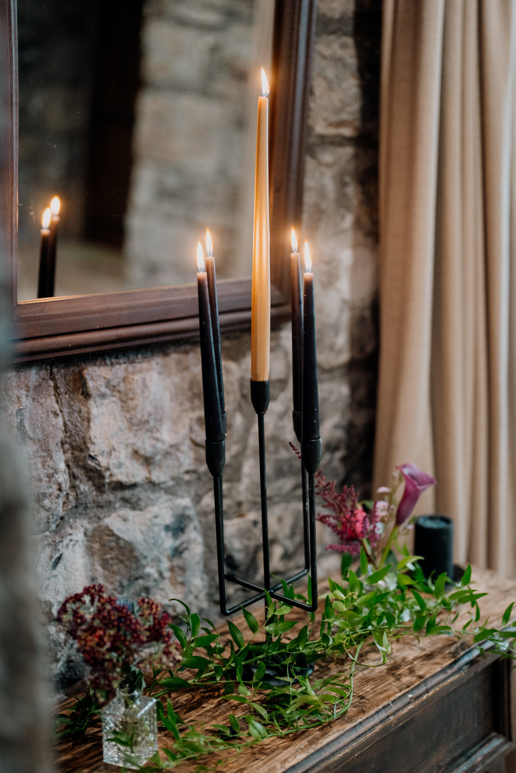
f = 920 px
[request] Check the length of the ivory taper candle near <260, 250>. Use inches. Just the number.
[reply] 12.6
